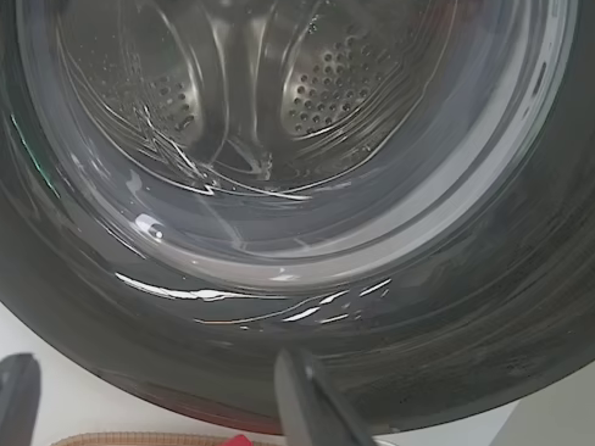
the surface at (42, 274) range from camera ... 40.1 cm
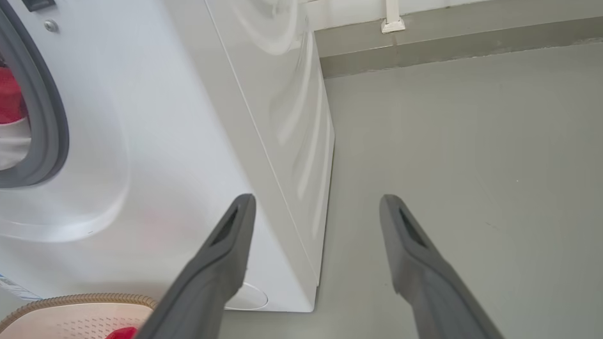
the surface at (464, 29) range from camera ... 87.7 cm
